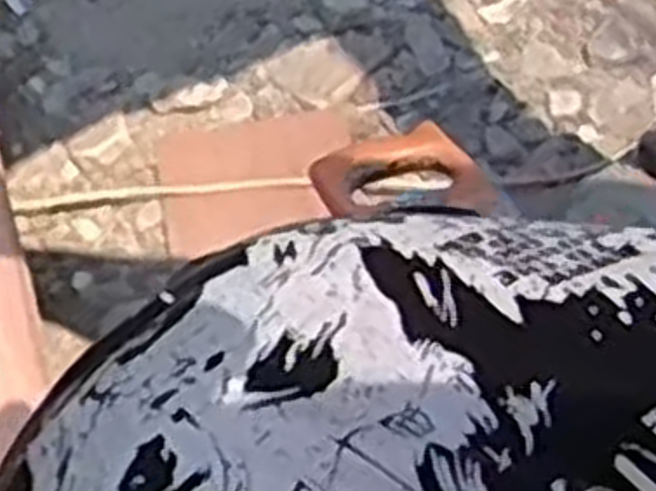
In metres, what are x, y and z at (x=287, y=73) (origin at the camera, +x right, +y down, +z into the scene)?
(-0.055, -0.238, 1.808)

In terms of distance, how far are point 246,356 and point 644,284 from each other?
0.120m

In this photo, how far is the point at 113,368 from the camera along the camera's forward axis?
1.351ft

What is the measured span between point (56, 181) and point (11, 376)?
0.583 meters

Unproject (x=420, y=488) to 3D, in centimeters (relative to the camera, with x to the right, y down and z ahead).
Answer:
(2.0, 5.2, 27.7)

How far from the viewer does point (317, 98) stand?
1809mm

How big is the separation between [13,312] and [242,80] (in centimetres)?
66.8

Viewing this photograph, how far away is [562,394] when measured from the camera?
0.901 feet

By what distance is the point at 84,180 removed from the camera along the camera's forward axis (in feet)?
5.728

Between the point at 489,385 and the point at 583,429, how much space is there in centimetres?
3.1

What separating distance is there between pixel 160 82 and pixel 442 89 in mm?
393

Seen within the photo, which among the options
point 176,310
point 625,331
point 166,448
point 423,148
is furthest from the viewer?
point 423,148

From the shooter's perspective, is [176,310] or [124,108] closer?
[176,310]

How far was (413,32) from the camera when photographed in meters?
1.889

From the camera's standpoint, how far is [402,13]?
1901mm

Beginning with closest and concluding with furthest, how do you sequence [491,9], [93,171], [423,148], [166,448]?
[166,448] → [423,148] → [93,171] → [491,9]

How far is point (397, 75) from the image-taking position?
181.9 centimetres

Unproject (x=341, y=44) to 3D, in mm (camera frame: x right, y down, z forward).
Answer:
(20, -292, 1883)

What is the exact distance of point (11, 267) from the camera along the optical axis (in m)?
1.264

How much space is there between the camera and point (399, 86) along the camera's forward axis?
1.816m

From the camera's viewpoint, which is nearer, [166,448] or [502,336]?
[502,336]

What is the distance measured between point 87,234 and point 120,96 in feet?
0.714

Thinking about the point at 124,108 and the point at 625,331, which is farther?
the point at 124,108
